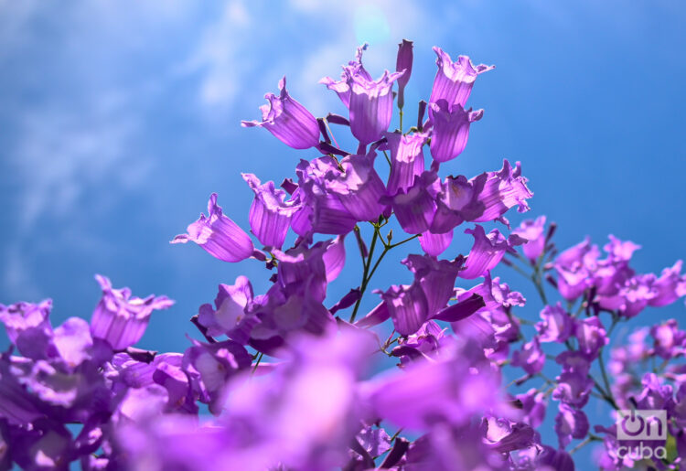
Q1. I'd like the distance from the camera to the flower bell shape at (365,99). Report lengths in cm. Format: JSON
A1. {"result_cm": 33.1}

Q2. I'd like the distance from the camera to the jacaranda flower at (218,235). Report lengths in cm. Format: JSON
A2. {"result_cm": 32.9}

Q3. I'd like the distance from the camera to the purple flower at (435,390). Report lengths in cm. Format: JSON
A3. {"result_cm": 20.5}

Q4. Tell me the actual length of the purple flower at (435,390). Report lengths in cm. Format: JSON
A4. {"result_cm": 3.6}

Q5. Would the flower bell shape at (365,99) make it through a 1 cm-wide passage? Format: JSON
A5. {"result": false}

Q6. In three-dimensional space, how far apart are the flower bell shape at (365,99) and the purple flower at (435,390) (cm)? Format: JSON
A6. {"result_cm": 16.1}

